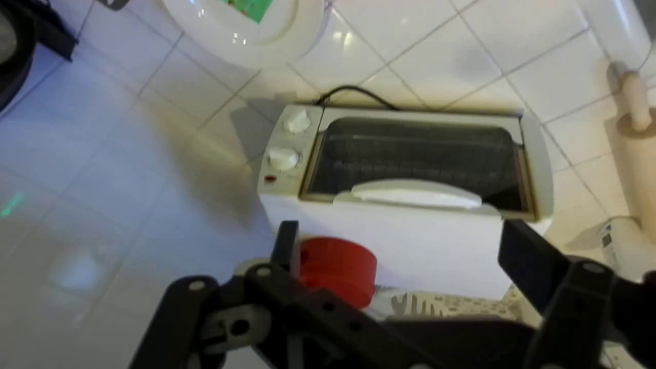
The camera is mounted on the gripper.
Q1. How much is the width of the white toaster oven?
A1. 33.6 centimeters

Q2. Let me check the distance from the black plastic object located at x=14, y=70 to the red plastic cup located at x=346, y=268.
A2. 51.2 centimeters

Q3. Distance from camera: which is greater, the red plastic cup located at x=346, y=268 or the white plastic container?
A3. the white plastic container

